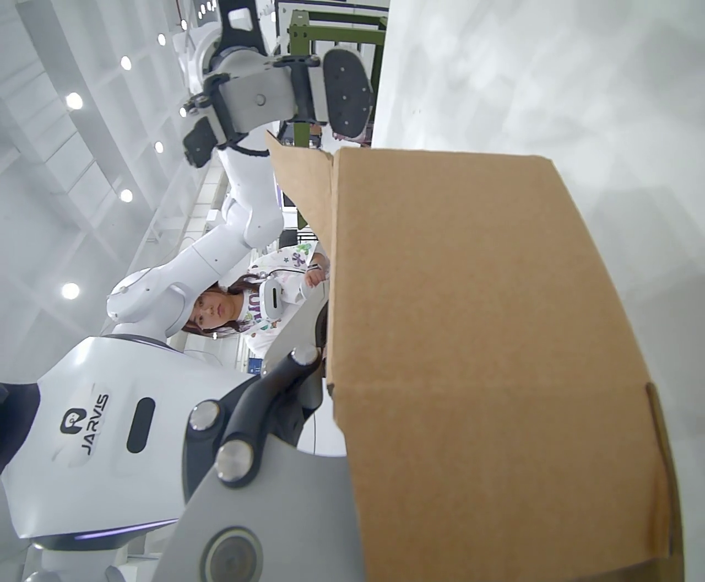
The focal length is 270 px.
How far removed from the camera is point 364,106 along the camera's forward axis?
0.190 meters

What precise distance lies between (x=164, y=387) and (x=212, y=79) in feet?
1.331

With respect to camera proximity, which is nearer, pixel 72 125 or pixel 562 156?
pixel 562 156

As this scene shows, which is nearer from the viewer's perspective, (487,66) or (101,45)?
(487,66)

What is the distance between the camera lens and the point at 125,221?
452.0cm

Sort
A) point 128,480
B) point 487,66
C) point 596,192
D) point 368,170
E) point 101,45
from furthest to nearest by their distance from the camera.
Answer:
point 101,45 → point 128,480 → point 487,66 → point 596,192 → point 368,170

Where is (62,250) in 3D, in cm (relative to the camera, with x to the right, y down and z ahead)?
(-425.2, -37.1, 361.0)

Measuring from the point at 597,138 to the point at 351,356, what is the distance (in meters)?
0.177

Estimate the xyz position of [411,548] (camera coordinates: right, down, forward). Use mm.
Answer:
(12, 51, 45)

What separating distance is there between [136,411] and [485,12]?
58.7 cm

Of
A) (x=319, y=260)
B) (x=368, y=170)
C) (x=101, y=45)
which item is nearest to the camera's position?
(x=368, y=170)

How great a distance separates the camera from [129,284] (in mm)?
492

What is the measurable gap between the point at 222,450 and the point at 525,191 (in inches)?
4.53

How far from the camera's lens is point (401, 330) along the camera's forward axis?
0.063 meters

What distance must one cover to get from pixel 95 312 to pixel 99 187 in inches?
80.75

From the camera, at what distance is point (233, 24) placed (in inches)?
8.73

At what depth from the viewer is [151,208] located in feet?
16.677

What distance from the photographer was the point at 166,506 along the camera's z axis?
0.322 meters

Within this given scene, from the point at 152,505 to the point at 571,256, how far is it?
0.503 m

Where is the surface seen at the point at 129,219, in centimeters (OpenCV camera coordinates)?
(-398.2, -103.6, 461.4)

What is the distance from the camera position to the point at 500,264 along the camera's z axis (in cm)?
7.3

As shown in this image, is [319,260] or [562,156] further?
[319,260]

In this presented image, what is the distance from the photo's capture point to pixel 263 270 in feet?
3.271
